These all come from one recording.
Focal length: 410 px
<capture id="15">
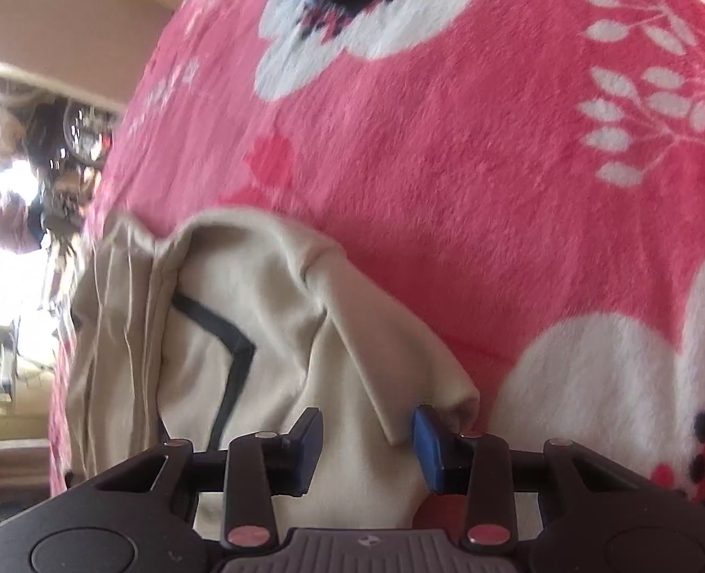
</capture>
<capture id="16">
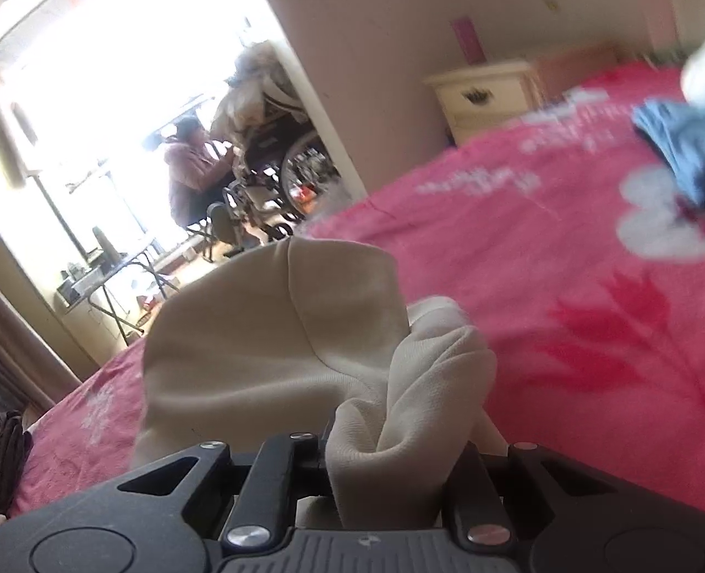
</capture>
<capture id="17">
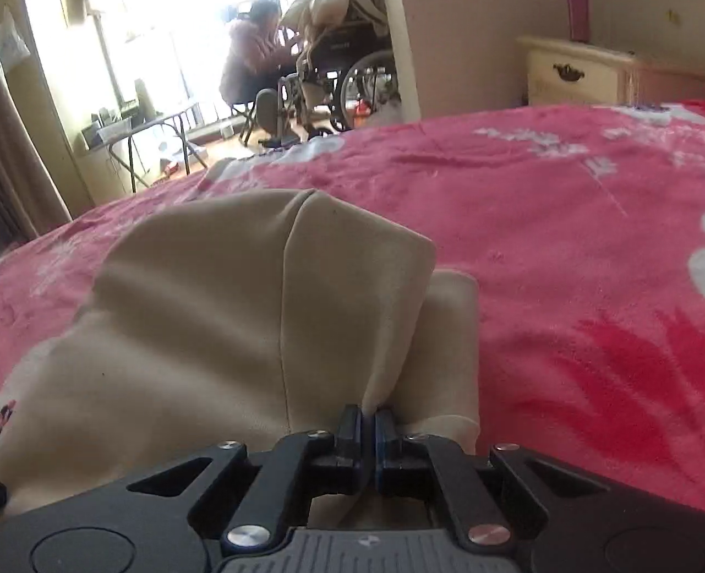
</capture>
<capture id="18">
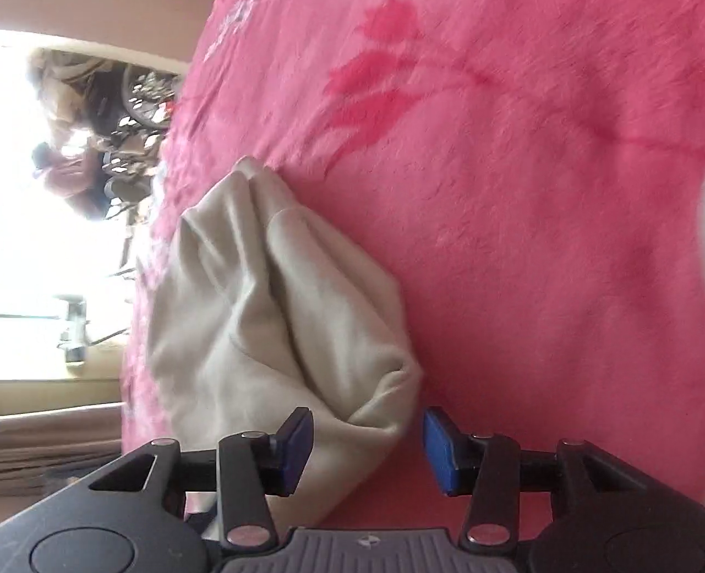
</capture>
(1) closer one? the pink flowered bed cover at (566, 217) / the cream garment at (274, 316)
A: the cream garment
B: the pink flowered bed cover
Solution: B
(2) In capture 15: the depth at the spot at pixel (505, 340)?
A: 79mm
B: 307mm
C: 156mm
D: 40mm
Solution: C
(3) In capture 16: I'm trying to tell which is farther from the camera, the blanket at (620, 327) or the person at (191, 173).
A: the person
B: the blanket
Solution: A
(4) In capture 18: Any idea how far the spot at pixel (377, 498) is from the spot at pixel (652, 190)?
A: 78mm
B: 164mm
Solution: B
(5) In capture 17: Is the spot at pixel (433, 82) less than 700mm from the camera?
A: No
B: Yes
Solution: A
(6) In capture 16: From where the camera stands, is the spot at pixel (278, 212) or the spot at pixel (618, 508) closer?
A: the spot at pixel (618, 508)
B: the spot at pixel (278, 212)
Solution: A
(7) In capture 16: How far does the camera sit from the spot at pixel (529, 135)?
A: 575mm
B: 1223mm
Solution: A
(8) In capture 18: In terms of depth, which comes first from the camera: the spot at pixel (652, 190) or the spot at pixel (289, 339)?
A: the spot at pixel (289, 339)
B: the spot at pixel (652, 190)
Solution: B
